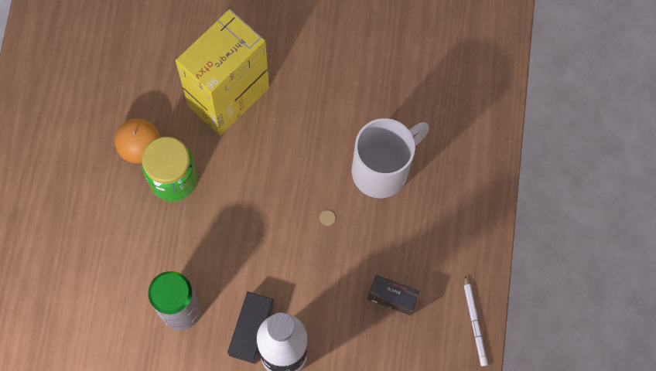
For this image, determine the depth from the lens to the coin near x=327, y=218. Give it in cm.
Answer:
~161 cm
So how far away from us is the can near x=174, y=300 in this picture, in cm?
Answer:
~145 cm
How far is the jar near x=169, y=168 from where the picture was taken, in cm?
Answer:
~153 cm
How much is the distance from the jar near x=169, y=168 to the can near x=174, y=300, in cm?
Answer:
~18 cm
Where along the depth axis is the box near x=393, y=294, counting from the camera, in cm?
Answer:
~155 cm
